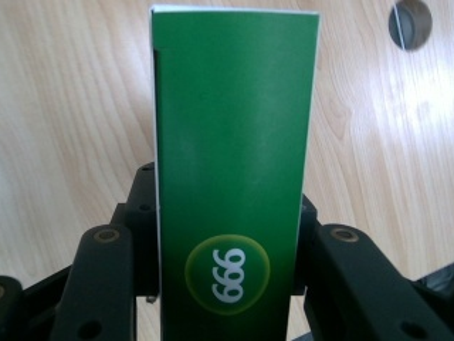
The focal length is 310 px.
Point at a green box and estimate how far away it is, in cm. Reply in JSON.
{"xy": [236, 54], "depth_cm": 5.8}
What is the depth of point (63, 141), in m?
0.235
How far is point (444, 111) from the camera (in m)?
0.305
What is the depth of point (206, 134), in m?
0.062
